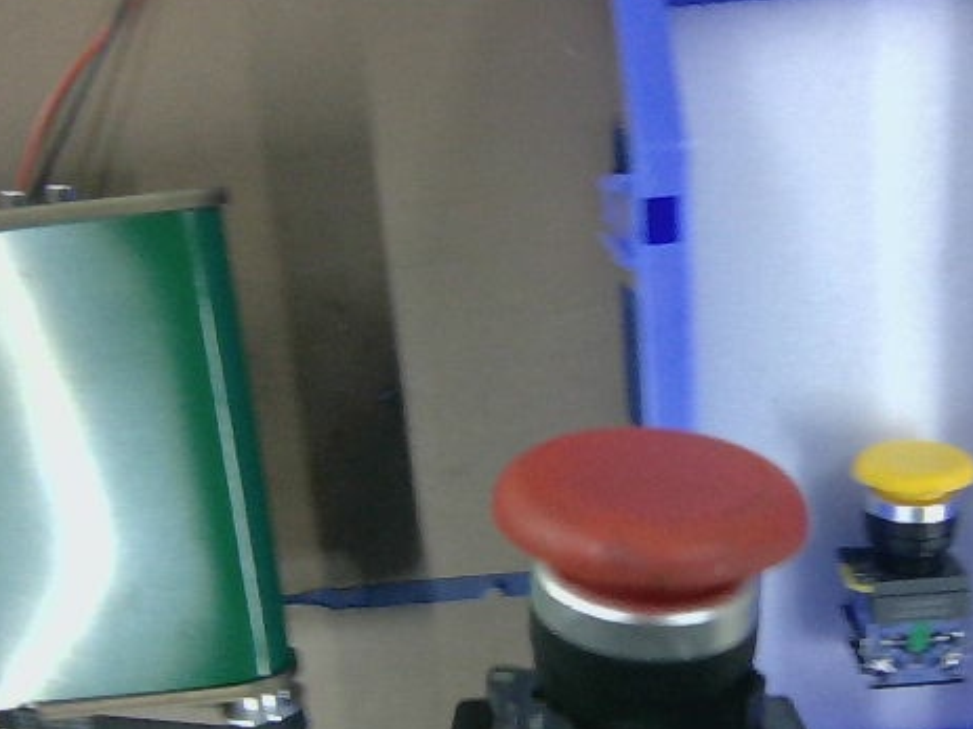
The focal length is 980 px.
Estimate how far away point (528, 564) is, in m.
0.379
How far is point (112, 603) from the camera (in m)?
0.308
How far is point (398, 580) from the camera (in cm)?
38.2
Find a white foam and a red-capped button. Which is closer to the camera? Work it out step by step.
White foam: at (936, 169), depth ≈ 31.8 cm
Red-capped button: at (656, 519), depth ≈ 12.9 cm
Compare the depths: 12.9 < 31.8
Closer to the camera: red-capped button
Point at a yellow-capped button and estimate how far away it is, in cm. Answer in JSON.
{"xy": [904, 469], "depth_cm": 31.7}
